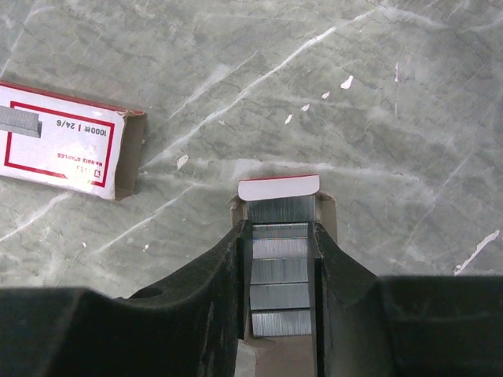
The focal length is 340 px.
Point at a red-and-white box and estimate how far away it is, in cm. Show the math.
Position in the image: (69, 148)
Edges: (35, 180), (54, 93)
Size in the image = √((54 − 35)² + (180 − 93)²) = 89 px
True size ≈ 3.7 cm
Depth = focal length × true size ÷ size in the image = 340 × 3.7 ÷ 89 = 14.1 cm
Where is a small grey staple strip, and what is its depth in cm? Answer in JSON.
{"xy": [2, 118], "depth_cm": 13.7}
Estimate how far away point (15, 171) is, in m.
0.140
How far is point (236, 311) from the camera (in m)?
0.098
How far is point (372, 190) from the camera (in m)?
0.159
